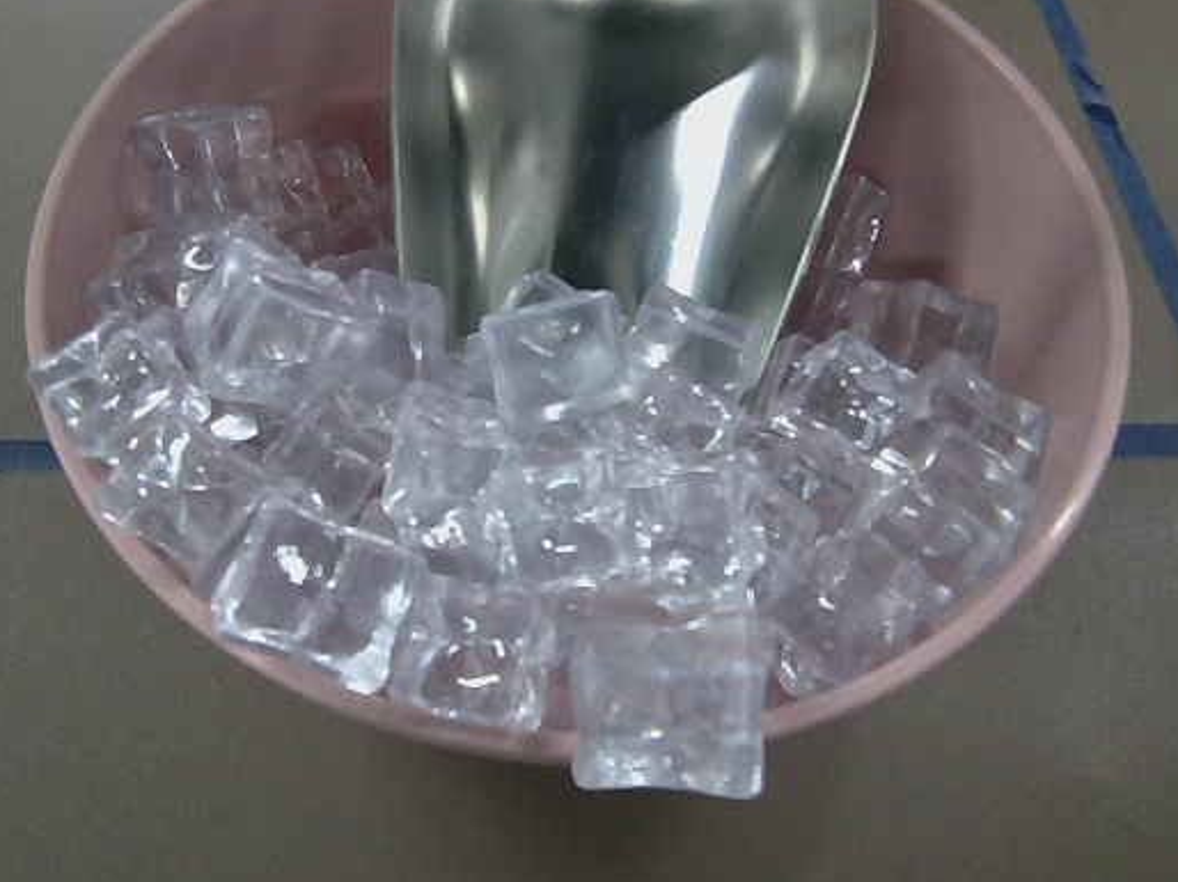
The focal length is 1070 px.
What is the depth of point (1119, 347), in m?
0.191
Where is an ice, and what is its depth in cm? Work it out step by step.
Pixel: (287, 569)
Edges: (291, 655), (347, 526)
Apparent span = √((347 − 291)² + (655 − 526)²) = 141 px
Real span ≈ 2.3 cm
Distance = focal length × real span ÷ apparent span = 1070 × 2.3 ÷ 141 = 17.5 cm
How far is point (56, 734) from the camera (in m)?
0.248
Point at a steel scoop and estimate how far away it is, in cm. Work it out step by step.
Pixel: (638, 42)
Edges: (395, 109), (858, 109)
Apparent span = 858 − 395 = 463 px
Real span ≈ 10.2 cm
Distance = focal length × real span ÷ apparent span = 1070 × 10.2 ÷ 463 = 23.6 cm
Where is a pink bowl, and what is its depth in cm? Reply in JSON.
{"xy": [1000, 221], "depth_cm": 22.9}
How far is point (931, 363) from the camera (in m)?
0.225
